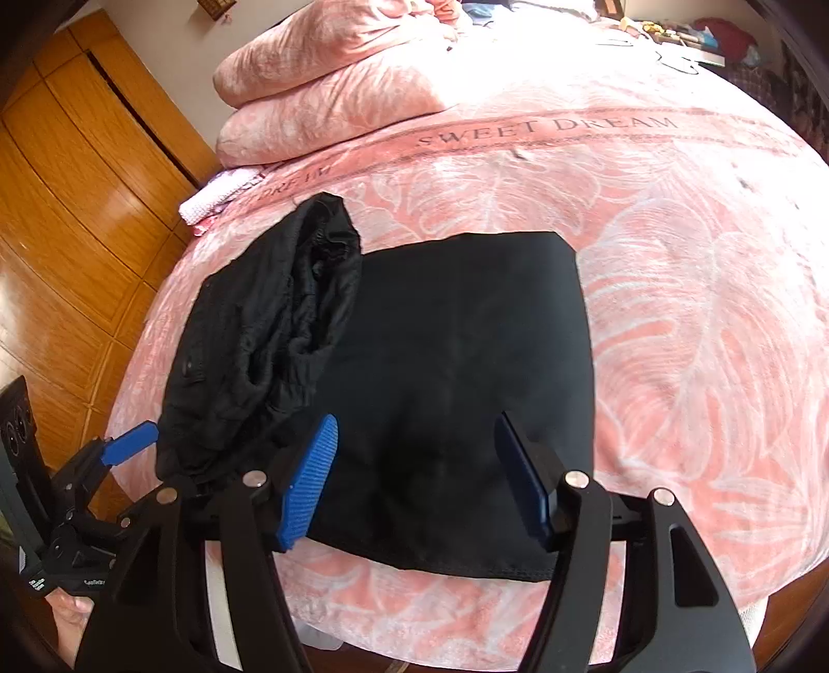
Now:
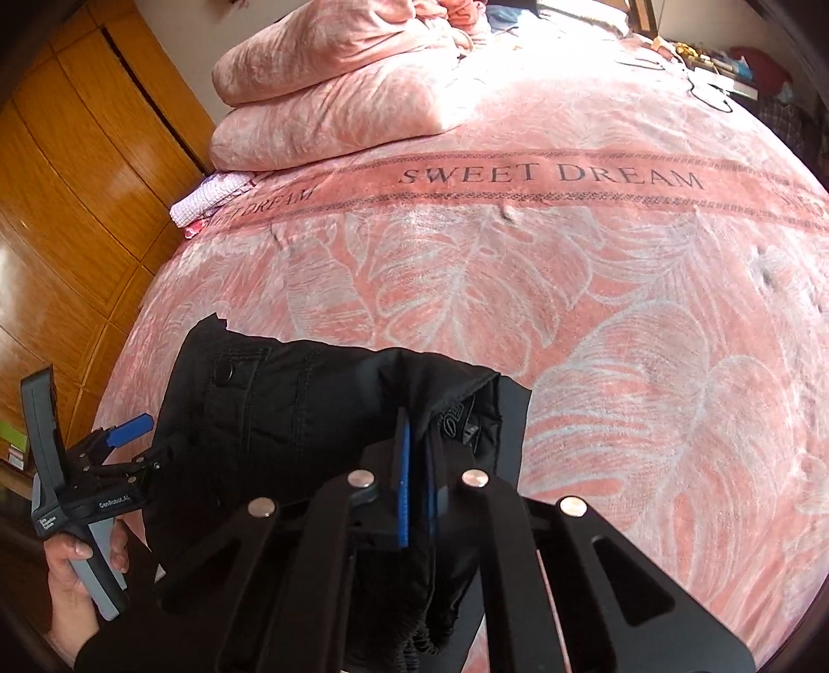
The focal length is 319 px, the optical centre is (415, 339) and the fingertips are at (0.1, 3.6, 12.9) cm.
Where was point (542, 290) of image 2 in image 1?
[563, 199]
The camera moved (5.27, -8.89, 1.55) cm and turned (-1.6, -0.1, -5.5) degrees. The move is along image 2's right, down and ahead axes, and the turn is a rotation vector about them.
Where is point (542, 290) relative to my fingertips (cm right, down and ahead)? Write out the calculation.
Match in image 1: (563, 199)
Lens distortion: too large to triangulate
Estimated depth ≈ 24.4 cm
Right of the camera ≈ 10.3 cm
Down from the camera ≈ -4.1 cm
From the fingertips = (right, down, depth) − fingertips = (10.3, -4.1, 24.4) − (0.1, 3.6, 12.9) = (10.2, -7.7, 11.5) cm
Would closing now pinch that exact spot? no
